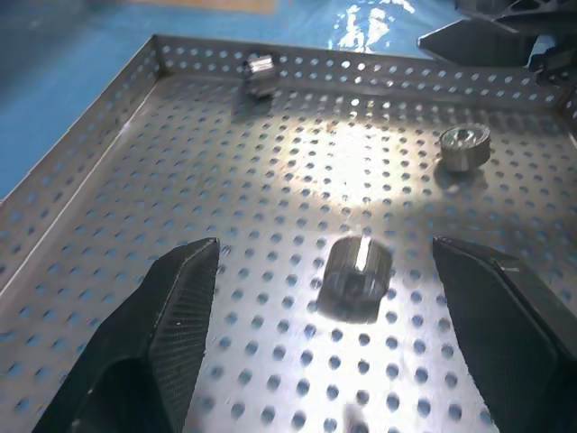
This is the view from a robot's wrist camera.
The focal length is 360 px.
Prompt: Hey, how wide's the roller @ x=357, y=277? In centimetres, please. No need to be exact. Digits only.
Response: 3

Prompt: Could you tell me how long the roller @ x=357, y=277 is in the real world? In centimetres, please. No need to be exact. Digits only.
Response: 5

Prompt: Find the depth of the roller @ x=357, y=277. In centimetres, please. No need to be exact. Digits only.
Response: 19

